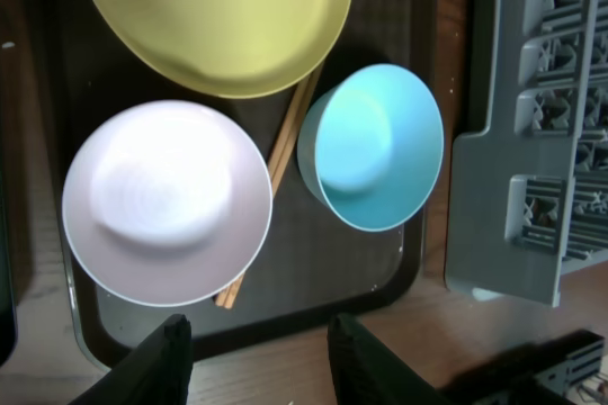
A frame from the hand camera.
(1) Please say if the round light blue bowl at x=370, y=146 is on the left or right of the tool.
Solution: Right
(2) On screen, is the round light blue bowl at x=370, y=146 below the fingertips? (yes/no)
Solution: No
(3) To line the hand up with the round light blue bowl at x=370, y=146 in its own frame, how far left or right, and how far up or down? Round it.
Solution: Right by 4 in, down by 1 in
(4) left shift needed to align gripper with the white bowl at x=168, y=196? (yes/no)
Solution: Yes
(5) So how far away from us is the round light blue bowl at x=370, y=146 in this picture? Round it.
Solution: 12 in
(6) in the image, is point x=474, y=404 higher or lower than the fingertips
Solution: Lower
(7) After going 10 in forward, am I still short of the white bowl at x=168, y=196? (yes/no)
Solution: No
